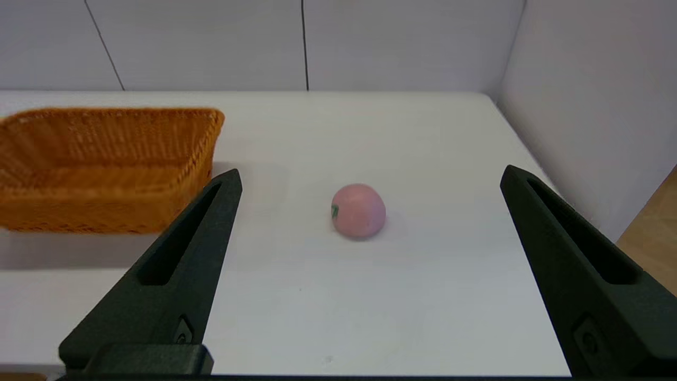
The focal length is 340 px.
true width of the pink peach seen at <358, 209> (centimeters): 6
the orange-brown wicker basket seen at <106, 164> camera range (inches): 19
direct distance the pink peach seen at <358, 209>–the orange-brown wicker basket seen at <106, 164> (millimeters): 384
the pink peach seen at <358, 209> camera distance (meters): 0.35
